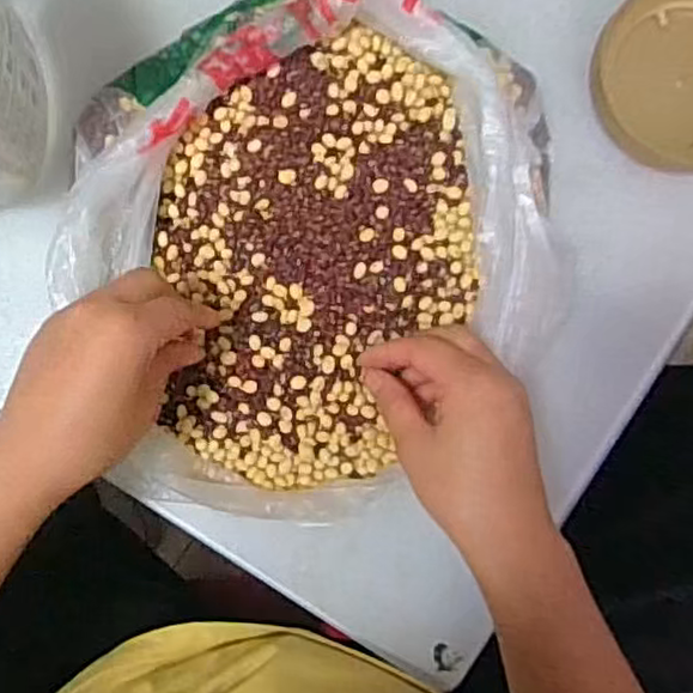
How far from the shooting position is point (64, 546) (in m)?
0.52

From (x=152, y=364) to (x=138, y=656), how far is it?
0.613 ft

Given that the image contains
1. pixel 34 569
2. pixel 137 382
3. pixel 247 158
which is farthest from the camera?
pixel 34 569

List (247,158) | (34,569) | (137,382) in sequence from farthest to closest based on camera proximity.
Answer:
(34,569) > (247,158) > (137,382)

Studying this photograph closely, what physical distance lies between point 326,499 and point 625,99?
30.2 centimetres

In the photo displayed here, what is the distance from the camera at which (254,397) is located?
0.44 meters

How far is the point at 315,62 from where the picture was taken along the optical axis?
0.44m

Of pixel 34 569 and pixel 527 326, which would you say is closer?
pixel 527 326

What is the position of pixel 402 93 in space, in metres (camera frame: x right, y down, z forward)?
(0.028, -0.137, 0.451)

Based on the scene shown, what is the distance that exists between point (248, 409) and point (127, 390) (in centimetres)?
10.8

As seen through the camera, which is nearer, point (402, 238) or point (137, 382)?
point (137, 382)

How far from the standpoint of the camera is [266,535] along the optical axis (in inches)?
18.25

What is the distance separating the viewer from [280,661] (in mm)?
410

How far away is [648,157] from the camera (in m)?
0.51

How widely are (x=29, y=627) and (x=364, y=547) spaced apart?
0.24m

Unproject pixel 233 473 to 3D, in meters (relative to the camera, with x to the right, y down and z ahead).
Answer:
(-0.065, 0.073, 0.438)

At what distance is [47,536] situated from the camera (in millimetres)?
513

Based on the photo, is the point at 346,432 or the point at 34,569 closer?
the point at 346,432

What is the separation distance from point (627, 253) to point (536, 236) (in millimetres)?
100

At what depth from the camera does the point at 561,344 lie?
49.1cm

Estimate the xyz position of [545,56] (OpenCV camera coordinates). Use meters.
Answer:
(0.113, -0.170, 0.502)

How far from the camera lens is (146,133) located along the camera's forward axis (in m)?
0.41

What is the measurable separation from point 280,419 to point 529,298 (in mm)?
149
